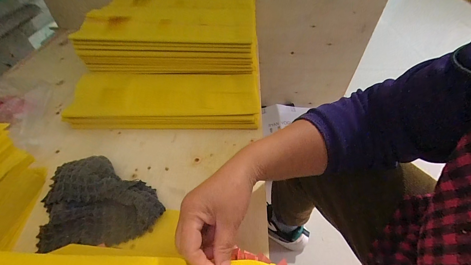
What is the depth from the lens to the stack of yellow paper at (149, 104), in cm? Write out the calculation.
Opposite edges: (72, 100), (260, 100)
True size across the line of sight ≈ 38.5 cm
Size in pixels = 260 − 72 = 188 px
Focal length ≈ 220 px
Depth = focal length × true size ÷ size in pixels = 220 × 38.5 ÷ 188 = 45.1 cm
